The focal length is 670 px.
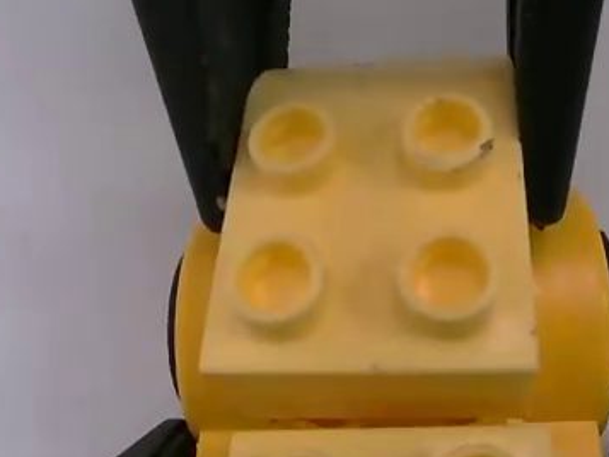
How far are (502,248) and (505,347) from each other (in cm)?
1.1

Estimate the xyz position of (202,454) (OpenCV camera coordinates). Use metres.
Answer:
(-0.011, 0.026, 0.079)

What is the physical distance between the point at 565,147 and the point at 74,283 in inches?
3.71

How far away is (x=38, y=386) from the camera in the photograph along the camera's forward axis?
12.0 cm

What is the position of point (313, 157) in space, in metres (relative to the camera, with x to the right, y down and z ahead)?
(0.001, -0.008, 0.076)

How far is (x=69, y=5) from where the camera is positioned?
179 mm

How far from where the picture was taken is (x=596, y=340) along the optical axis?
7.9 centimetres

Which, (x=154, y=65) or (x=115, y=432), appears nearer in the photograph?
(x=154, y=65)

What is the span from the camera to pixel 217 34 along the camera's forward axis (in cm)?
7.5

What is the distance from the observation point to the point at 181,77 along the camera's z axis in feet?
0.244

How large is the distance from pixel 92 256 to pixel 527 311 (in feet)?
0.300

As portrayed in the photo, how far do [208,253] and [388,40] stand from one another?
3.36 inches

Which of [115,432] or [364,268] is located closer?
[364,268]

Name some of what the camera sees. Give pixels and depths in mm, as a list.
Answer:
- yellow four-stud brick [372, 333]: 67 mm

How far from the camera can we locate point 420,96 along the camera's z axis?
7.9 centimetres

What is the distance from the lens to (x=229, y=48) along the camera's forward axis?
0.079 m

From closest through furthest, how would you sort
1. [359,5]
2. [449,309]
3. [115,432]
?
[449,309] < [115,432] < [359,5]

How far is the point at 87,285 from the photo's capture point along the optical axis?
0.425 feet
